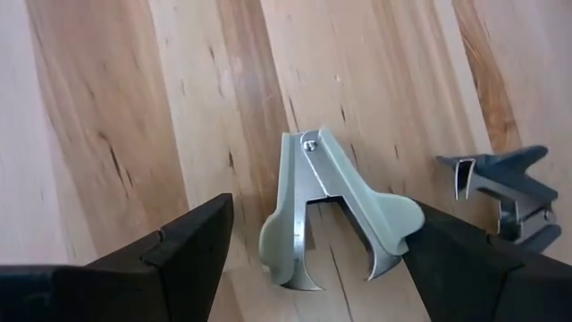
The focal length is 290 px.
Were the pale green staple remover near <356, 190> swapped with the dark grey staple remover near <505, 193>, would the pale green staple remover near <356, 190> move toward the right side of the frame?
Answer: yes
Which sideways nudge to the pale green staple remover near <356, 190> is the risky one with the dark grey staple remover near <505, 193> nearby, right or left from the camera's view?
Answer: right
